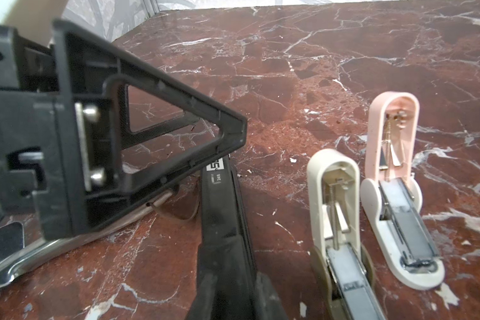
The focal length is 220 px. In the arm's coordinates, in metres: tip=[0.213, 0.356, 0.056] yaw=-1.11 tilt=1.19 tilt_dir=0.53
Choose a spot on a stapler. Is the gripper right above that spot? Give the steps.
Stapler: pixel (390, 191)
Where the gripper would land: (230, 284)
Gap right in the picture ≈ 0.105 m
Gap up in the picture ≈ 0.057 m
Picture right, in the arm's axes = (cos(yaw), sin(yaw)) = (cos(-1.11), sin(-1.11)) = (0.445, -0.896)
Picture up, in the arm's axes = (-sin(yaw), cos(yaw)) = (0.896, 0.445)
Move = gap right × picture right + gap up × picture up = 0.105 × (0.445, -0.896) + 0.057 × (0.896, 0.445) = (0.098, -0.069) m
Goal = tip + move = (0.213, 0.356) + (0.098, -0.069) = (0.311, 0.287) m
Distance to move = √(0.098² + (-0.069)²) = 0.120 m
Lined up (within 0.02 m)? 0.120 ≥ 0.02, so no
